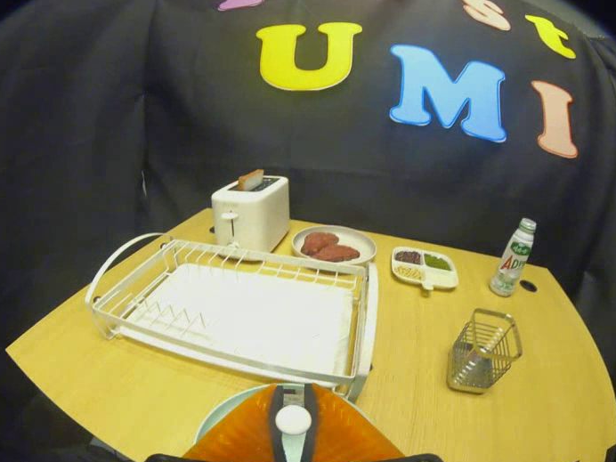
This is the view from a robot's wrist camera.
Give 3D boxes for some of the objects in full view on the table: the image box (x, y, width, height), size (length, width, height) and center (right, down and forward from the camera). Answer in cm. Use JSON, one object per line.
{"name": "white dish rack", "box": [85, 233, 292, 169], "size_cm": [53.9, 34.9, 6.4], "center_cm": [-16.0, 11.3, 48.3]}

